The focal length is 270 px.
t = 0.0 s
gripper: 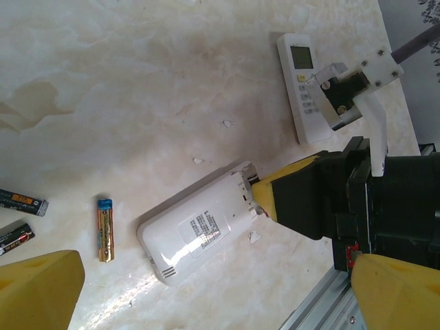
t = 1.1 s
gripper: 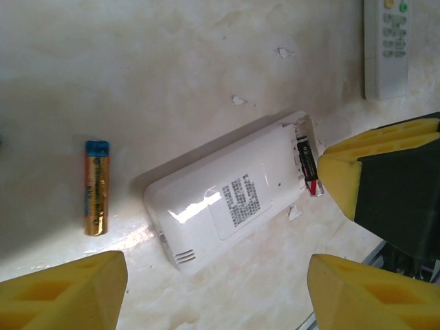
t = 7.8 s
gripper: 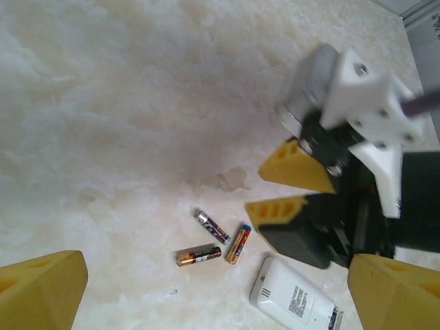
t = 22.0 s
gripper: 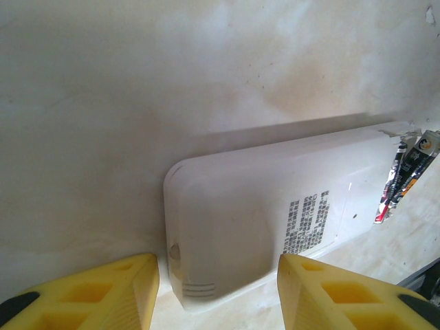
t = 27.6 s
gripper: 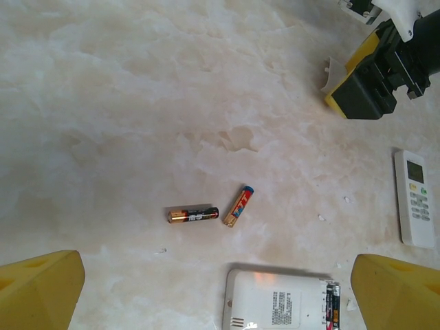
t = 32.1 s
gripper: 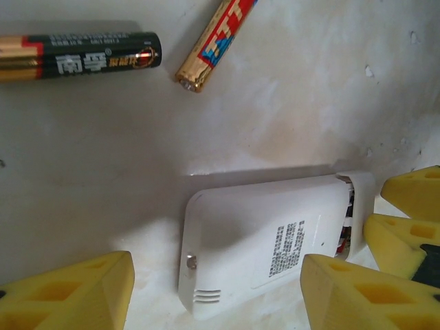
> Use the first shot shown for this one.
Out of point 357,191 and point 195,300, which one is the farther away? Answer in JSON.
{"result": "point 195,300"}
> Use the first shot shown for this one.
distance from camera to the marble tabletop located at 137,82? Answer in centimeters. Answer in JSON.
{"result_cm": 21.7}
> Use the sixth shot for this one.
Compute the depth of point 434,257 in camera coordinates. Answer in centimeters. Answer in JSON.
{"result_cm": 11.8}
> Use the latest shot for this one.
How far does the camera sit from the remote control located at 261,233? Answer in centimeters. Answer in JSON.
{"result_cm": 11.2}
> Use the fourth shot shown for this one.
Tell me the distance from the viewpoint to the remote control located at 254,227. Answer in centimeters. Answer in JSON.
{"result_cm": 8.4}
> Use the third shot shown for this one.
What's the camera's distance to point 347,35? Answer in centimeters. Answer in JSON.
{"result_cm": 51.6}
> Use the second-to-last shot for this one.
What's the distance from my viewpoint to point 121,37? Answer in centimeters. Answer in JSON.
{"result_cm": 24.0}
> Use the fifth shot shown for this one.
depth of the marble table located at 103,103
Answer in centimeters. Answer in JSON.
{"result_cm": 22.0}
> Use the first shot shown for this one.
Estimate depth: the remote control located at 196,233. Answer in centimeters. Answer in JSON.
{"result_cm": 21.4}
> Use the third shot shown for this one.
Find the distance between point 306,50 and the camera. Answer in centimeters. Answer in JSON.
{"result_cm": 43.4}
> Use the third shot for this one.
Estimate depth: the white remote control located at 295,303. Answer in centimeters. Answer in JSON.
{"result_cm": 27.9}
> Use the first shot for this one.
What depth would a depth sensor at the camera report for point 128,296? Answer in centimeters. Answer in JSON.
{"result_cm": 19.7}
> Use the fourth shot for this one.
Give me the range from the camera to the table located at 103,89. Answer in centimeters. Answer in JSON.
{"result_cm": 6.5}
